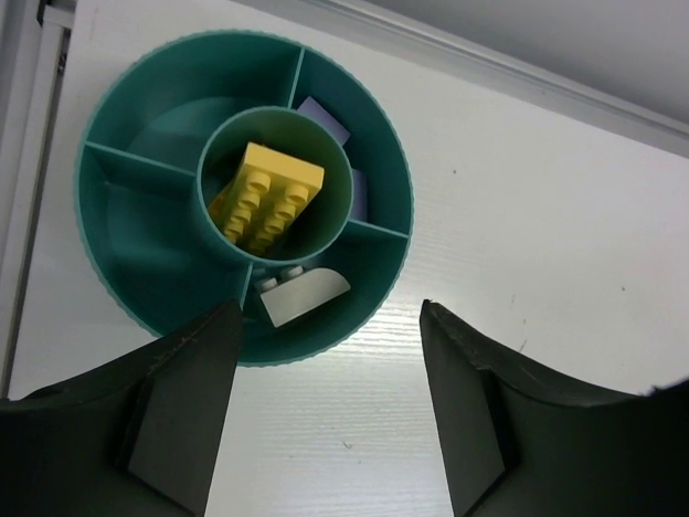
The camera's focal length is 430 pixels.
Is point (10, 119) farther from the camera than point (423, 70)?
No
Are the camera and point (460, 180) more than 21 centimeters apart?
Yes
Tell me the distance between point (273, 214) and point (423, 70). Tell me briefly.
Just about 21.7 centimeters.
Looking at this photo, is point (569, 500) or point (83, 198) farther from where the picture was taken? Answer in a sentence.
The farther one is point (83, 198).
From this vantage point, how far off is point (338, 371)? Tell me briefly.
Estimated at 29.8 centimeters.
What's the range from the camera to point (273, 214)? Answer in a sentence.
The depth is 19.2 centimeters.
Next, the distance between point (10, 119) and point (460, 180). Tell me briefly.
Roughly 30.1 centimeters in a straight line.
